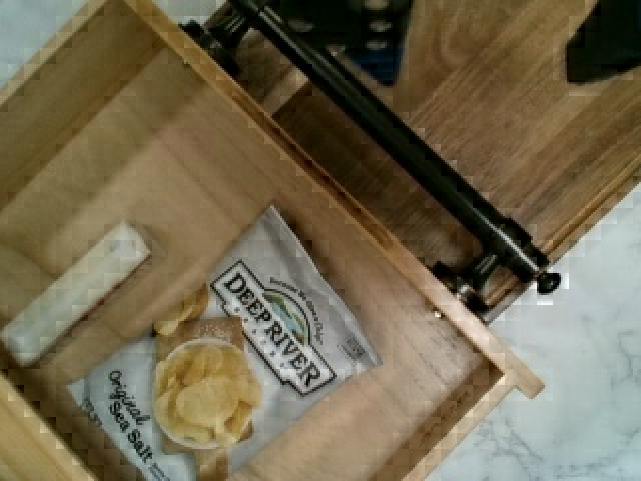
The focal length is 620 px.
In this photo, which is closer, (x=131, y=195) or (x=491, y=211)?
(x=491, y=211)

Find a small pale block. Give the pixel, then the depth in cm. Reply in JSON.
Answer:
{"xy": [75, 295], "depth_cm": 43.2}

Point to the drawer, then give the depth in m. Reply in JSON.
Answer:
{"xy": [49, 189], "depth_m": 0.477}

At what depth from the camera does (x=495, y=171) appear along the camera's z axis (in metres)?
0.444

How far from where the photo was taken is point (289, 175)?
1.486 ft

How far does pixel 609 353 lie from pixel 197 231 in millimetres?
313

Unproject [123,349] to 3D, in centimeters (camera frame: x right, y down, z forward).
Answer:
(-13.4, 7.4, 43.2)

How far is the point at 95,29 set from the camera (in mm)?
409

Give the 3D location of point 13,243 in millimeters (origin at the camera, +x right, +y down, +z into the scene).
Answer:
(-228, 2, 477)

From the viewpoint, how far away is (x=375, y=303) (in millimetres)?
436

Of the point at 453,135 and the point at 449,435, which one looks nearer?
the point at 449,435

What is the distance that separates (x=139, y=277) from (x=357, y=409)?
7.26 inches

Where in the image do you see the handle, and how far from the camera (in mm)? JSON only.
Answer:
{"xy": [397, 151], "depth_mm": 386}

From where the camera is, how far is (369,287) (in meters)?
0.438

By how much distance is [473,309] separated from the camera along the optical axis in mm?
364

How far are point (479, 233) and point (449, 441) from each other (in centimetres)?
12.5

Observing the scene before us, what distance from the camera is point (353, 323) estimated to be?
0.423 m

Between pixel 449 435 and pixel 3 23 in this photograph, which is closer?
pixel 449 435

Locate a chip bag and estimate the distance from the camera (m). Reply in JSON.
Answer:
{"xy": [229, 369], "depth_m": 0.405}

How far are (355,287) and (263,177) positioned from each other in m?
0.105

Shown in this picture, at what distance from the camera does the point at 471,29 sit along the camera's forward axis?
0.455 metres
